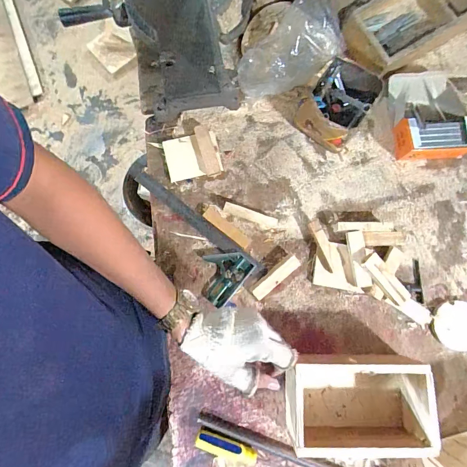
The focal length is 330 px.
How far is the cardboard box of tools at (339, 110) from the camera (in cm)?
60.0
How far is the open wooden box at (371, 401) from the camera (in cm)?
49.5
